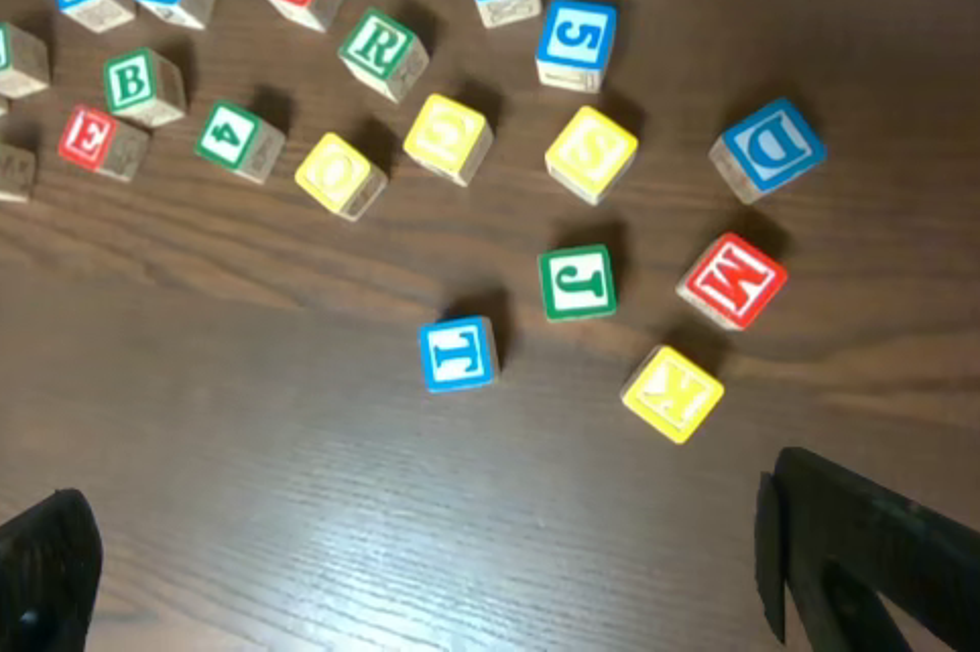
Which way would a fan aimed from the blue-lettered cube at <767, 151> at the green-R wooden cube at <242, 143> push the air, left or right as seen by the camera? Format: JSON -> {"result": "left"}
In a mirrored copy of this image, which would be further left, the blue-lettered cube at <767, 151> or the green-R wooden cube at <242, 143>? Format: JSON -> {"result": "the blue-lettered cube"}
